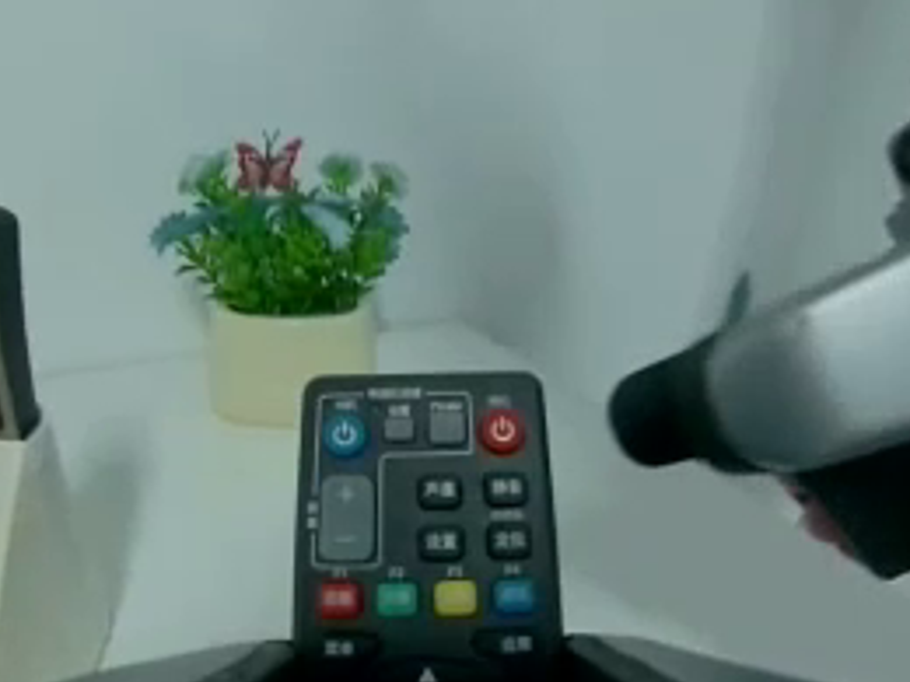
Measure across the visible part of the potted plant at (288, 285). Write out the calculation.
True size ≈ 13.7 cm
Endpoints: (177, 258), (367, 304)
Apparent size = √((367 − 177)² + (304 − 258)²) = 195 px
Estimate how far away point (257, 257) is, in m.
0.326
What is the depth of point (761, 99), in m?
0.729
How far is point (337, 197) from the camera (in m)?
0.342
